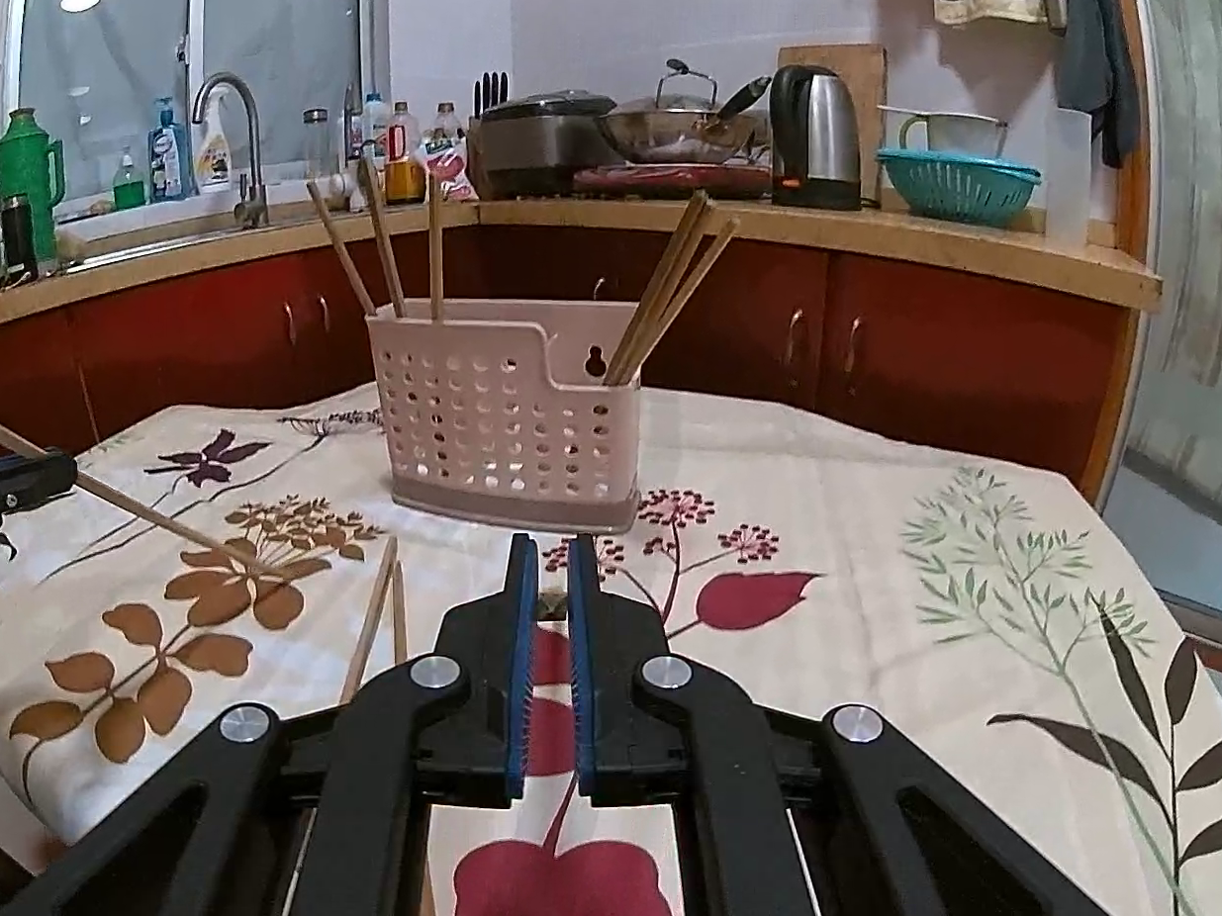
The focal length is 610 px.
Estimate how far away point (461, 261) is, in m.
1.182
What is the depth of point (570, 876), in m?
0.181
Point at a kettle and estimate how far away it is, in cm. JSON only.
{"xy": [812, 106], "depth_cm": 77.2}
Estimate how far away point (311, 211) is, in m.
1.490
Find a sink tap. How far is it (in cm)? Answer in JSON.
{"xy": [252, 191], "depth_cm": 124.1}
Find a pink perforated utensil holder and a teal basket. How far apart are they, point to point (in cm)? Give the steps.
Pink perforated utensil holder: pixel (500, 413), depth ≈ 39.7 cm
Teal basket: pixel (945, 186), depth ≈ 76.8 cm
Difference in the image plane ≈ 73.3 cm
Depth difference = 76.8 - 39.7 = 37.1 cm
Distance = √(difference in the image plane² + depth difference²) = √(73.3² + 37.1²) = 82.2 cm
